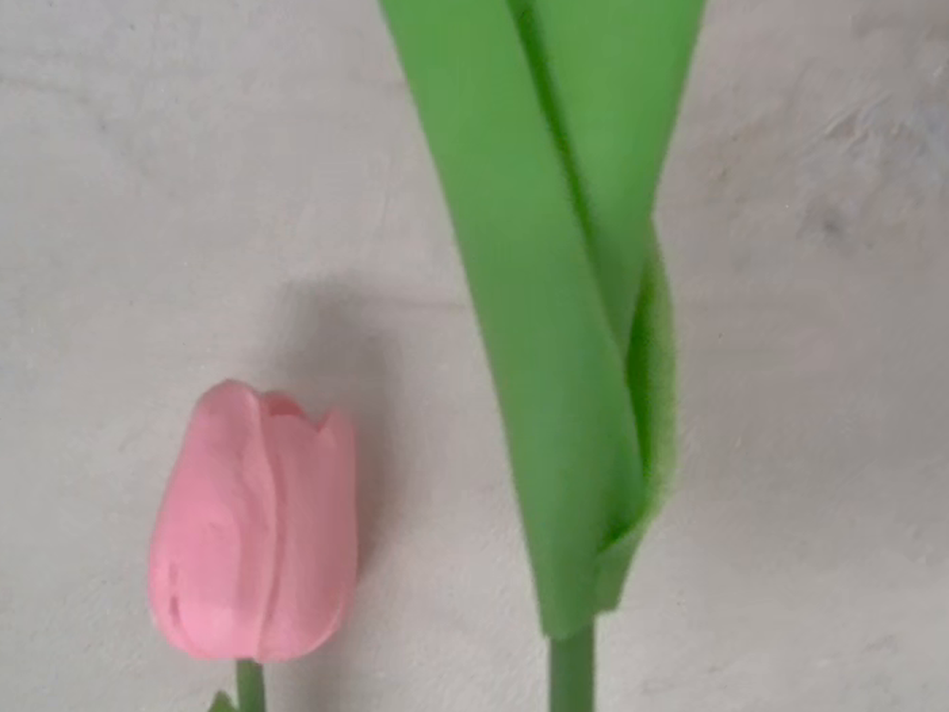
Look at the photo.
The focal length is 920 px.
Query: Jaw opening for the pink tulip at (257, 529) in m?
Result: 0.034 m
